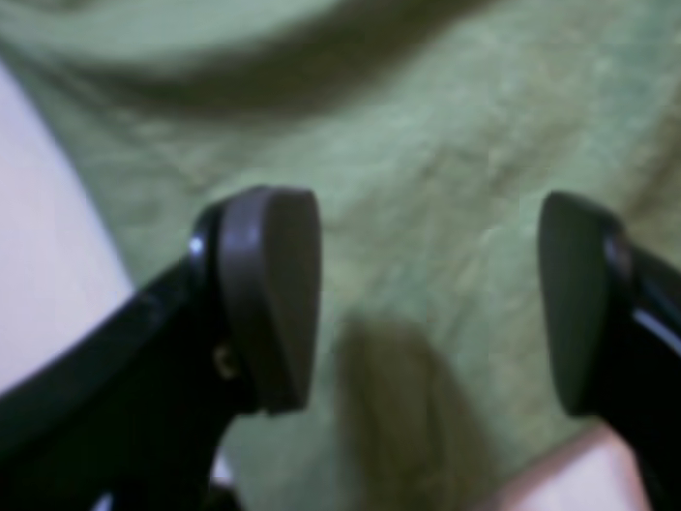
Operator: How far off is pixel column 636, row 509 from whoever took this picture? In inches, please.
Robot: 4.9 inches
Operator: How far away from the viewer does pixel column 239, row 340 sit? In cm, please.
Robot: 8.8 centimeters
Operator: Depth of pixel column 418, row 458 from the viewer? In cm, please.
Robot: 14.3 centimeters
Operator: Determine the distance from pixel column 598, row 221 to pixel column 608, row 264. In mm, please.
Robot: 8 millimeters
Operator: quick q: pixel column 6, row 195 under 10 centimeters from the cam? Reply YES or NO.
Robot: NO
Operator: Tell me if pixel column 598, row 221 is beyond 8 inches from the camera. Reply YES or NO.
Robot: NO
